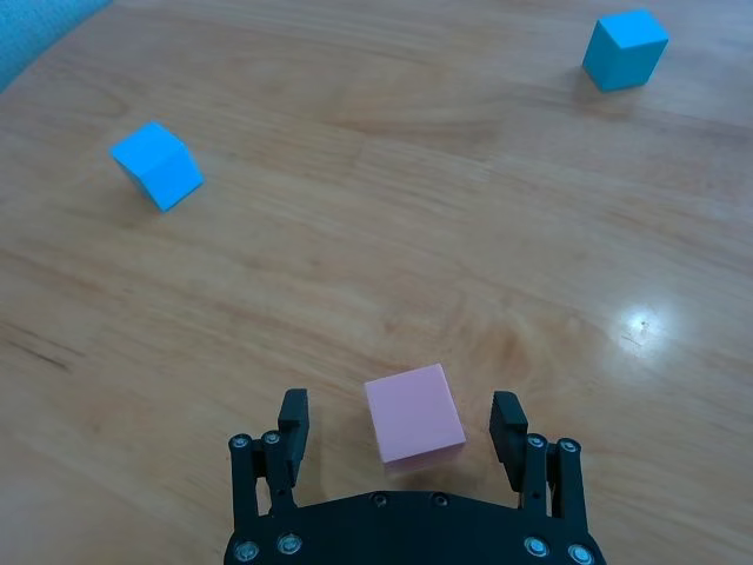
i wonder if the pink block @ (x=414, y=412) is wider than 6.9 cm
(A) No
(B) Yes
A
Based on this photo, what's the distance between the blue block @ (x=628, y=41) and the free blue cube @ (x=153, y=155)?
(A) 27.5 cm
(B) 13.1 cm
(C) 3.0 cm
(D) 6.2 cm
A
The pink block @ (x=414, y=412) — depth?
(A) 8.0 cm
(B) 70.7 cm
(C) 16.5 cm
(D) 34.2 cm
C
